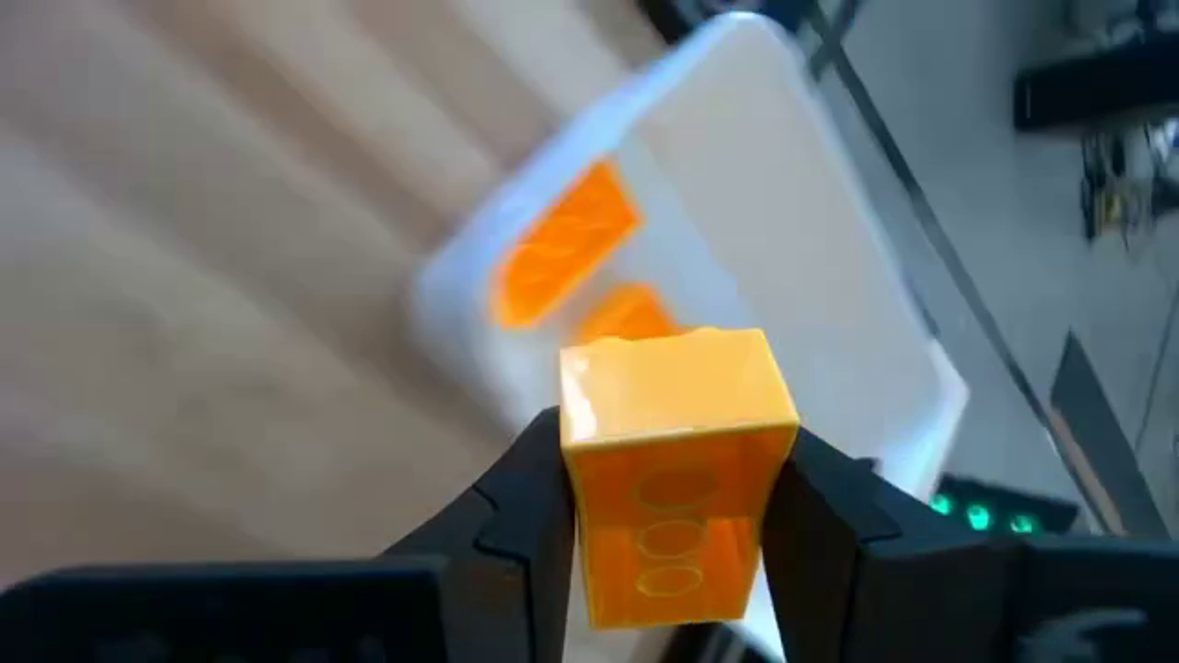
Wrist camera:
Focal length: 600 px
Prompt: With the gripper opened to 4 centimetres, will the orange block at (673, 468) fit between the fingers? Format: JSON
Response: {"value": true}

Prompt: Please report the distance between the lens and the orange block at (673, 468). In cm, please. Format: JSON
Response: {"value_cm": 8.2}

